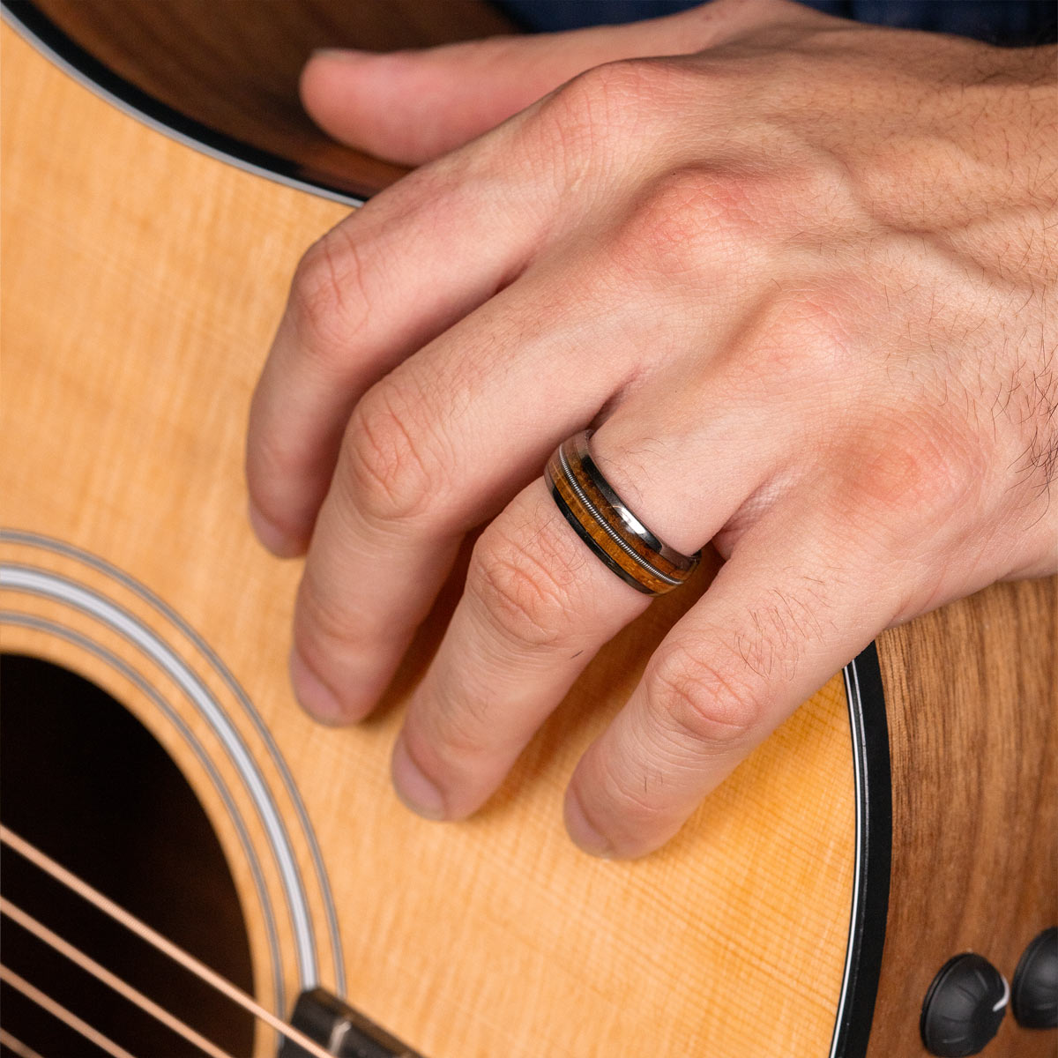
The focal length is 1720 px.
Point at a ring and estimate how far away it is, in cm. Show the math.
Pixel: (612, 523)
Edges: (552, 457), (671, 588)
Size in pixels = √((671 − 552)² + (588 − 457)²) = 177 px
Real size ≈ 2.1 cm
Distance = focal length × real size ÷ size in pixels = 1720 × 2.1 ÷ 177 = 20.4 cm
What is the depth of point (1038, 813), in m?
0.226
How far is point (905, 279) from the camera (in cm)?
20.9
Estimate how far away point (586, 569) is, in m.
0.206
